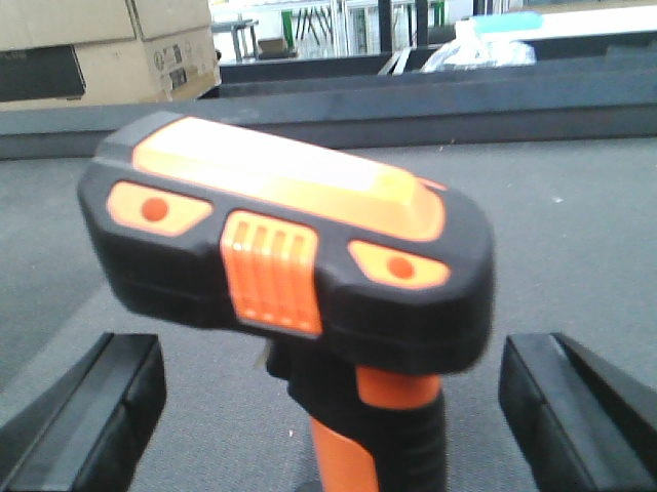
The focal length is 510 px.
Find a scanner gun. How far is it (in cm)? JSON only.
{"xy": [288, 257], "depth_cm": 11.7}
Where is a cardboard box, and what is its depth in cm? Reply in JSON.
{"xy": [169, 56], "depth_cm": 80.1}
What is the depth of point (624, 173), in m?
0.540
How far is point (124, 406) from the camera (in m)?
0.093
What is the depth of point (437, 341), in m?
0.119
